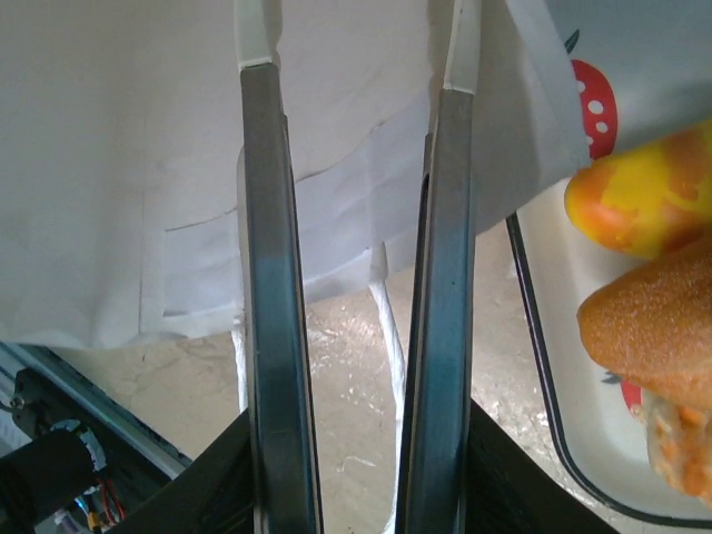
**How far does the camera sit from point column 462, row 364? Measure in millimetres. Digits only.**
77

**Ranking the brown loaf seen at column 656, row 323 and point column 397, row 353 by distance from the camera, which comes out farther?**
point column 397, row 353

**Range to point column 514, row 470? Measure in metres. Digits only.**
0.066

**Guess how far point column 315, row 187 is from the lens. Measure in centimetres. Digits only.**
26.0

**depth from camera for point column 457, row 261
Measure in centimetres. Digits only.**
8.0

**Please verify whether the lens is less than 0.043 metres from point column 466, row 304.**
no

